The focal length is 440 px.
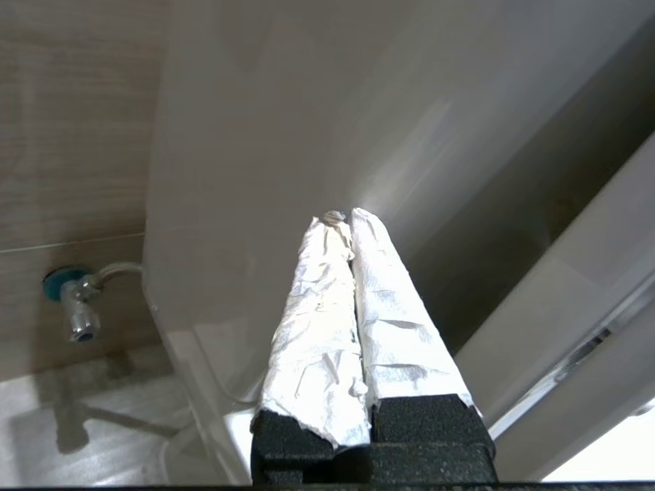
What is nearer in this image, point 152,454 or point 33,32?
point 33,32

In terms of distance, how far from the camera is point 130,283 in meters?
0.52

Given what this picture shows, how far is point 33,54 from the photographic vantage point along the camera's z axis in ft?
0.93

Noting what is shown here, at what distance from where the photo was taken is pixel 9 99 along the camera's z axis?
0.971ft

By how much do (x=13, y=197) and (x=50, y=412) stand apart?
13.70 inches

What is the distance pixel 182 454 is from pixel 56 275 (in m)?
0.30

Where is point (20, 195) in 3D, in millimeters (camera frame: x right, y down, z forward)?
(-260, -42, 358)

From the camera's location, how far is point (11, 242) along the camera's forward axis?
1.282 feet

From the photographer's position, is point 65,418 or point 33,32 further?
point 65,418

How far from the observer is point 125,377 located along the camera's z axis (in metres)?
0.63

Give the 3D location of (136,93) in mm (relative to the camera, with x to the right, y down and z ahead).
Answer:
(-150, -119, 338)

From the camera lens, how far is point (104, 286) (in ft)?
1.51

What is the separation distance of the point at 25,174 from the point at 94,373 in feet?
1.22

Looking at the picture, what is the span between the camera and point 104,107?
335 mm

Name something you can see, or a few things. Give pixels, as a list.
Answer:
- water valve [76,303]

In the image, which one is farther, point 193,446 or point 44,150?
point 193,446

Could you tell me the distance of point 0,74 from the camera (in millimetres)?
282

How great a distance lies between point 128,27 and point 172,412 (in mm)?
512
